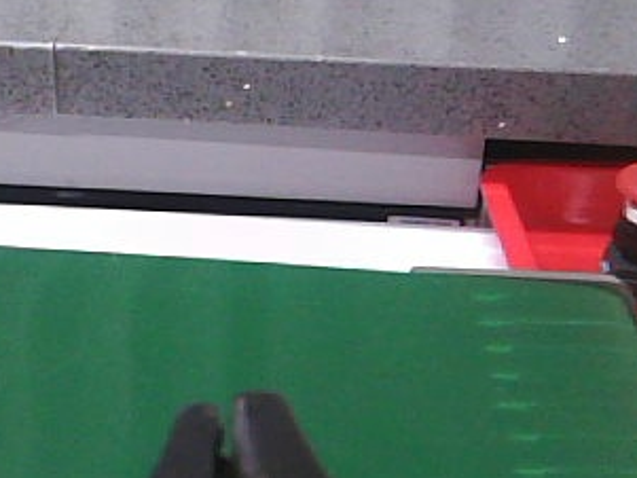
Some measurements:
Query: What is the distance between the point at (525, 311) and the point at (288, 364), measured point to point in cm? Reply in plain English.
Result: Just about 8.5 cm.
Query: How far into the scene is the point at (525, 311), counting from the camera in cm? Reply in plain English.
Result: Looks like 35.0 cm.
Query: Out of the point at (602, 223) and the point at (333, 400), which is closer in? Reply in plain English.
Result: The point at (333, 400) is closer to the camera.
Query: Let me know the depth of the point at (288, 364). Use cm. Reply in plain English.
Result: Approximately 31.7 cm.
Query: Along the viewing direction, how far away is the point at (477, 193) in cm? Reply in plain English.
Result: About 55.0 cm from the camera.
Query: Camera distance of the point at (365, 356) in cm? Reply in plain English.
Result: Around 32.3 cm.
